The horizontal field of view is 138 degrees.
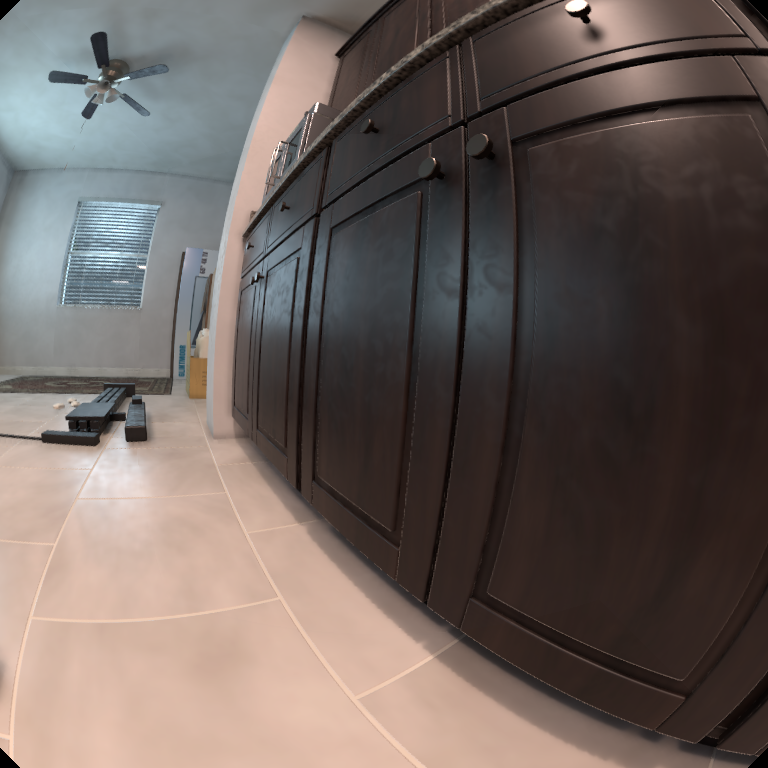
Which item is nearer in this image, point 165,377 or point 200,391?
point 200,391

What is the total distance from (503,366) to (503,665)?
411 millimetres

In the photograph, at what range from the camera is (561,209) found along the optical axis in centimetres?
20.4

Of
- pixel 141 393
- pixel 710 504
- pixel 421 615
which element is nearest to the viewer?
pixel 710 504

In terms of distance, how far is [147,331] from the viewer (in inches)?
121.82

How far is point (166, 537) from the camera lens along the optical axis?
50.7cm

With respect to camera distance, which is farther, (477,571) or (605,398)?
(477,571)

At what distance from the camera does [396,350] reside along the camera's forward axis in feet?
1.222

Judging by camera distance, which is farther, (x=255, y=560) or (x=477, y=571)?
(x=255, y=560)

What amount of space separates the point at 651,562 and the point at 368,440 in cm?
34.8

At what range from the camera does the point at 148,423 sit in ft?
4.252

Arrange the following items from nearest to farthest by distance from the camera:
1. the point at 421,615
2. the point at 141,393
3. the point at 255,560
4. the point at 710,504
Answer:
the point at 710,504
the point at 421,615
the point at 255,560
the point at 141,393

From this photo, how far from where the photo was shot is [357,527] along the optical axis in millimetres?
439

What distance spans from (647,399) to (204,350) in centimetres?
255.5

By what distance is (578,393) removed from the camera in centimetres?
20.3

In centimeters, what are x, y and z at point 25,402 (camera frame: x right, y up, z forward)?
(-236.7, -12.2, 112.9)

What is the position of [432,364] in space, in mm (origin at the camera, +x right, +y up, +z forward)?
(50, 20, 325)

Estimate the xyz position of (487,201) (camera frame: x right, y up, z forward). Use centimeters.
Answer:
(10.0, 17.6, 26.2)

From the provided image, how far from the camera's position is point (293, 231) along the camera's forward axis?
2.261ft

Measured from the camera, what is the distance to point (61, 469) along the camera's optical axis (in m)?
0.610

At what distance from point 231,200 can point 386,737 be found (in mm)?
1871

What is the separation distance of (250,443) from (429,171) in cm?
123.9

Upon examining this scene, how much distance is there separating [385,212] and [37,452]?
4.510 ft
